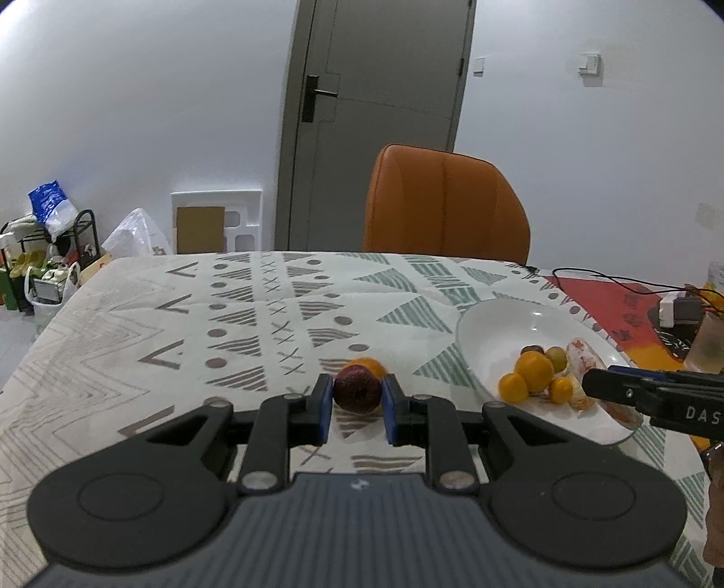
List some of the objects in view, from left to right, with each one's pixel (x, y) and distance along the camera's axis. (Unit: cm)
black metal rack: [85, 219], 123.9 cm
brown cardboard piece: [92, 269], 123.2 cm
white plastic bag: [137, 234], 122.8 cm
brown cardboard piece: [199, 229], 145.1 cm
orange fruit: [374, 366], 23.6 cm
gray door: [378, 73], 132.9 cm
brown leather chair: [420, 200], 72.6 cm
white light switch: [478, 64], 128.2 cm
white plate: [491, 335], 31.8 cm
orange fruit: [512, 388], 25.1 cm
orange fruit: [537, 370], 25.7 cm
orange fruit: [560, 388], 25.2 cm
white light switch: [589, 64], 68.6 cm

